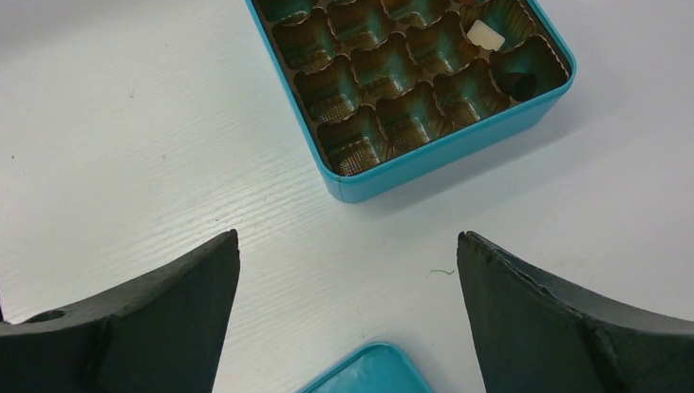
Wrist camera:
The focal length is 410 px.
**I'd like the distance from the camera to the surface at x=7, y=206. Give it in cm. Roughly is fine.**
32 centimetres.

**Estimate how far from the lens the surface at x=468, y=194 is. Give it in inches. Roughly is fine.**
12 inches.

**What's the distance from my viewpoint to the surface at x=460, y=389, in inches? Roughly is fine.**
11 inches.

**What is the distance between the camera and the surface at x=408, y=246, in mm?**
300 millimetres.

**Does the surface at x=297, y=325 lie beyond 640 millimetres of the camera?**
Nope.

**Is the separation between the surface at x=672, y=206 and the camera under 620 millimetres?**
Yep.

